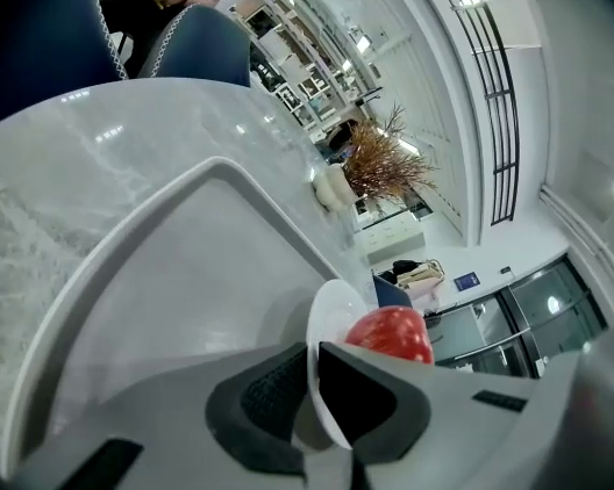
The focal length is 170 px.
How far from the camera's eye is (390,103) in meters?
3.391

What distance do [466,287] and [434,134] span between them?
9.401 feet

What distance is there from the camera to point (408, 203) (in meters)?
4.533

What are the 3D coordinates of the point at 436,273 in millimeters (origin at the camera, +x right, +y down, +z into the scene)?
(2223, 455, 2570)

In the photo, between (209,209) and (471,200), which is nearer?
(209,209)

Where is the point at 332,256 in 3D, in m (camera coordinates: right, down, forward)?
(0.048, 0.021, 0.337)

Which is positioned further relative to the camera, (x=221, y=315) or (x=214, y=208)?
(x=214, y=208)

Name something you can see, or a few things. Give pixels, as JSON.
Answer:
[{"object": "apple", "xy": [393, 332]}]

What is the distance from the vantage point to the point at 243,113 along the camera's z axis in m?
0.274

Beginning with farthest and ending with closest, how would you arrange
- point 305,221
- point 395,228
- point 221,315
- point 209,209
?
point 395,228 → point 305,221 → point 209,209 → point 221,315

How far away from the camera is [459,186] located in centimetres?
235.6

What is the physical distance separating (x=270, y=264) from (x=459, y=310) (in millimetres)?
3867

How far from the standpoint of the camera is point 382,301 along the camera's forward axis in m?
0.774

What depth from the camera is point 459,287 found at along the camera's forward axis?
2483mm

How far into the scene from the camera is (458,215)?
2.927 m

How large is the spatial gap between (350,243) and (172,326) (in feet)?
1.615

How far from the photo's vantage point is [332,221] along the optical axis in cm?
44.0

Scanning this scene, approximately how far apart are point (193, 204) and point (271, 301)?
0.093m
